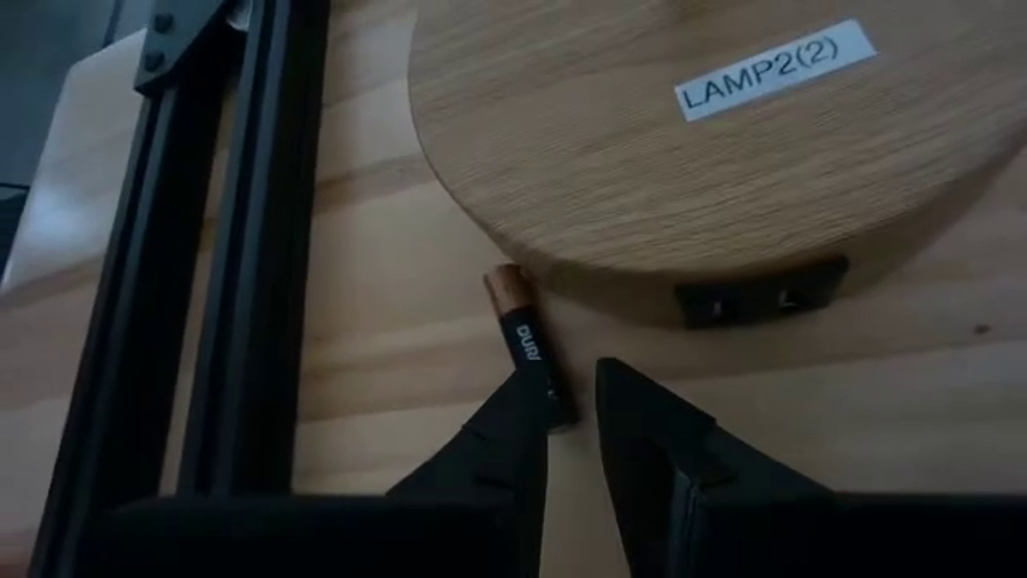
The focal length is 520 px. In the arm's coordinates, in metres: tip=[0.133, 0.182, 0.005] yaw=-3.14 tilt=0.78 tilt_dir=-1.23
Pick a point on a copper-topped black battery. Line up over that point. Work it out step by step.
Copper-topped black battery: pixel (530, 347)
Going straight down, the gripper lands at: (579, 395)
Gap right in the picture ≈ -0.011 m
Gap up in the picture ≈ 0.011 m
Picture right, in the arm's axes = (cos(yaw), sin(yaw)) = (cos(-3.14), sin(-3.14)) = (-1.000, -0.002)
Picture up, in the arm's axes = (-sin(yaw), cos(yaw)) = (0.002, -1.000)
Move = gap right × picture right + gap up × picture up = -0.011 × (-1.000, -0.002) + 0.011 × (0.002, -1.000) = (0.011, -0.011) m
Goal = tip + move = (0.133, 0.182) + (0.011, -0.011) = (0.144, 0.171) m
Length of the move = √(0.011² + (-0.011)²) = 0.016 m
Lined up before the move (within 0.02 m)? 0.016 < 0.02, so yes
